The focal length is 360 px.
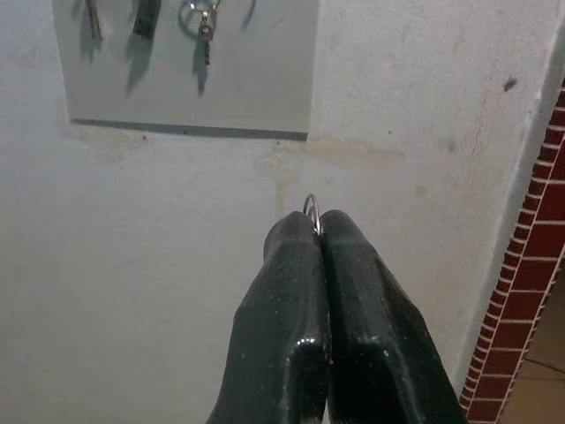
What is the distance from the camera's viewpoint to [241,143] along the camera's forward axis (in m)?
0.44

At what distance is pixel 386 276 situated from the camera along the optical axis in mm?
69

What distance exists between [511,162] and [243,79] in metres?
0.34

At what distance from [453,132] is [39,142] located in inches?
20.17

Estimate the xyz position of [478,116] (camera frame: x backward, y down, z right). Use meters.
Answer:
(-0.415, -0.105, 0.228)

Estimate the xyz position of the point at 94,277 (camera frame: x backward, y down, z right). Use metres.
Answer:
(-0.531, 0.106, -0.277)

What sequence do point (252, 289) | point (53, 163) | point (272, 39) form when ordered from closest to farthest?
point (252, 289) → point (272, 39) → point (53, 163)

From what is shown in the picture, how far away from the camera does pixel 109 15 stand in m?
0.39

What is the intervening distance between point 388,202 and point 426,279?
0.13 metres

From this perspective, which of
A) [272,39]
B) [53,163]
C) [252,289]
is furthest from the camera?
[53,163]

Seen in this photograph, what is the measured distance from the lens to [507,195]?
0.45 m

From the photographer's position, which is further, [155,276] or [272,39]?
[155,276]

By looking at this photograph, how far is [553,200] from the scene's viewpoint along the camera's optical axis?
0.41 m

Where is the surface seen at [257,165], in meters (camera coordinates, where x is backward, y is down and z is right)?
(-0.447, -0.051, -0.030)

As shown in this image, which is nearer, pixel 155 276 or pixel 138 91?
pixel 138 91

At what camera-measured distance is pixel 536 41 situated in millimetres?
383

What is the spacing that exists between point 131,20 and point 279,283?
419 millimetres

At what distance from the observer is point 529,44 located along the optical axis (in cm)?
38.5

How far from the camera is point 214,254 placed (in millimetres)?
501

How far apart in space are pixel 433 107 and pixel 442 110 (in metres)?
0.01

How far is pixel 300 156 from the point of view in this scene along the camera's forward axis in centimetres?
43.9

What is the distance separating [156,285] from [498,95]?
50.9 centimetres

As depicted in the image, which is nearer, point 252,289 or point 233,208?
point 252,289
